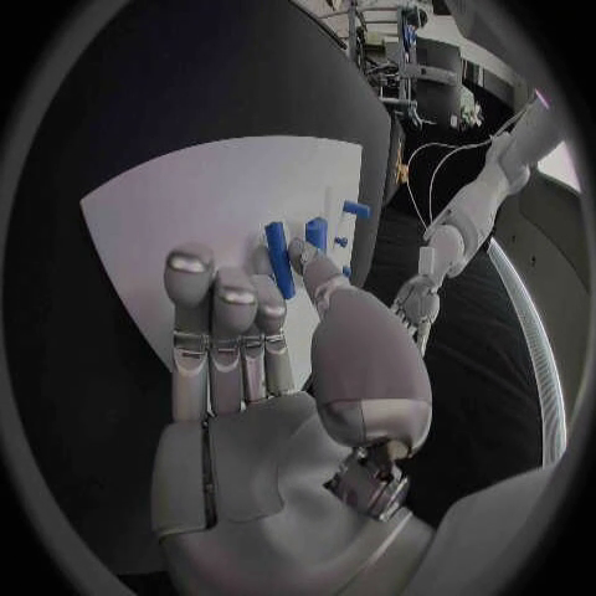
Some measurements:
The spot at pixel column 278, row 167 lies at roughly 5.1 inches from the camera.
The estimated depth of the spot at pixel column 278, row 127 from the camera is 4.6 inches.
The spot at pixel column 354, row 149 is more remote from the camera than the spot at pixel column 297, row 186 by 3.5 inches.
